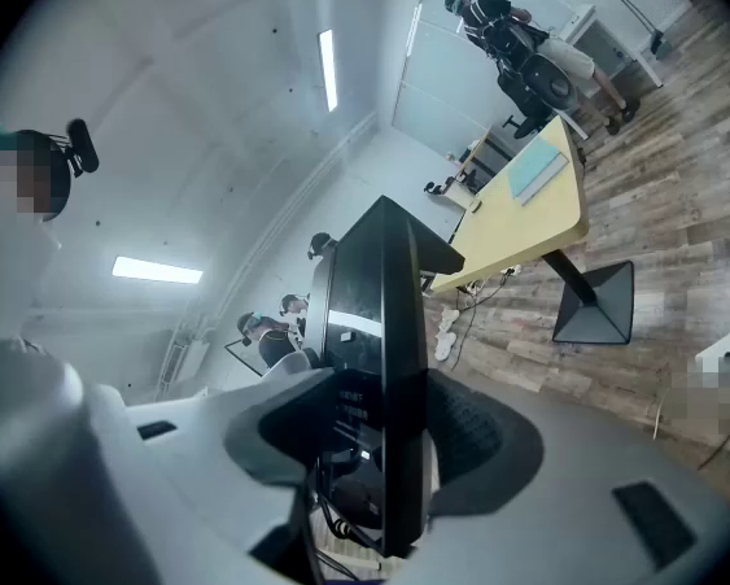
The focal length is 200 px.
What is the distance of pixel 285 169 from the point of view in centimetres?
295.4

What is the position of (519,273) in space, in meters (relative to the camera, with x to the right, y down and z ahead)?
(1.192, -0.135, 1.259)

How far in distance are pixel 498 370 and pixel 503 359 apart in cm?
7.3

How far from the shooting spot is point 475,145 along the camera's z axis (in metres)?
2.077

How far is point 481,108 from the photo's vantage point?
6.137ft

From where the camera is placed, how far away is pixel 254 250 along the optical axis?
298.4 cm

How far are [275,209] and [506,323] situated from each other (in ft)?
12.291

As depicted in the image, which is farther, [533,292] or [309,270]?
[309,270]

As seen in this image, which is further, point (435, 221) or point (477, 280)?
point (435, 221)

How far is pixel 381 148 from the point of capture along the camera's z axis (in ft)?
11.293

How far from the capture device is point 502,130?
1.965m

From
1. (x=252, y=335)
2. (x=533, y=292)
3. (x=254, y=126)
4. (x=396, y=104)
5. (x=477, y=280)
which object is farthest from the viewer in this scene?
(x=396, y=104)

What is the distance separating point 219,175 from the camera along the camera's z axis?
2.474m

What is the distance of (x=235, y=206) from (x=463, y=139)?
434.4cm

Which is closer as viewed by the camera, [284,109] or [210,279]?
[284,109]

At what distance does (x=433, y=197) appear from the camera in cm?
339.9

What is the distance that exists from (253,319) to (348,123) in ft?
12.959

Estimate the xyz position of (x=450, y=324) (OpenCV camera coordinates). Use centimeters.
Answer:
(85.4, 33.6, 186.0)

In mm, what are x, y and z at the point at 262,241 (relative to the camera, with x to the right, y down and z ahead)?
(-1694, -808, 2996)

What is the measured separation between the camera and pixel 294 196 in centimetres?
297.3

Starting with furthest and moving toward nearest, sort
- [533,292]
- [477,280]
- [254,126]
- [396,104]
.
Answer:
[396,104]
[254,126]
[477,280]
[533,292]

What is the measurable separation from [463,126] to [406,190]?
5.051 feet

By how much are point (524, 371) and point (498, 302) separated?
65.1 centimetres
